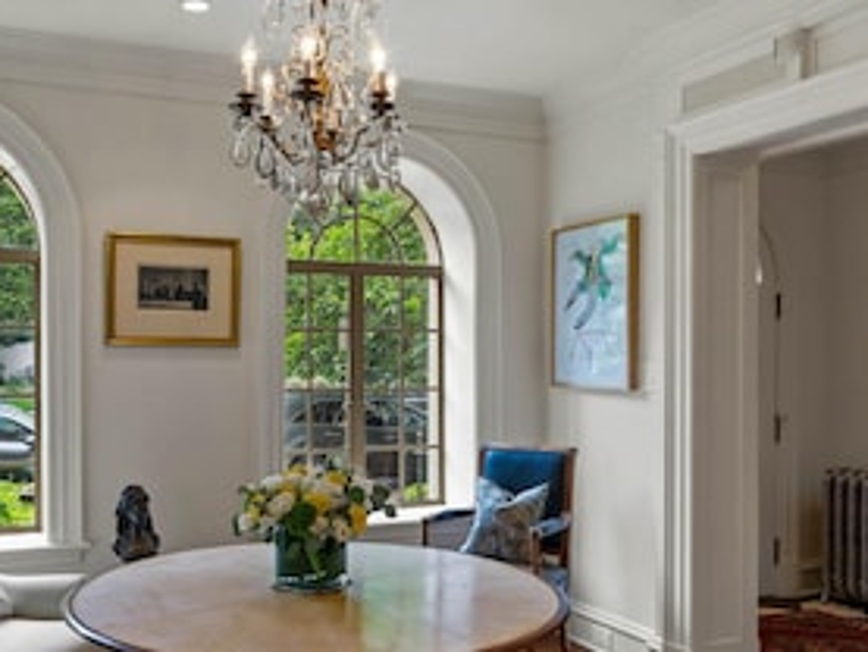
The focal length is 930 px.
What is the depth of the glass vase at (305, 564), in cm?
251.0
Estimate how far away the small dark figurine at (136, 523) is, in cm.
391.6
